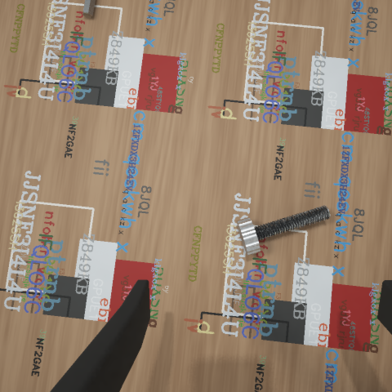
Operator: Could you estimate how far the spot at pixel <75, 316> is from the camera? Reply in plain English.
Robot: About 21.9 centimeters from the camera.
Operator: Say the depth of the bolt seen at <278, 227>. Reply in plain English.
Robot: 20.0 centimeters from the camera.
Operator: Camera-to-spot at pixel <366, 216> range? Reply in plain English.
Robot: Maybe 21.3 centimeters.
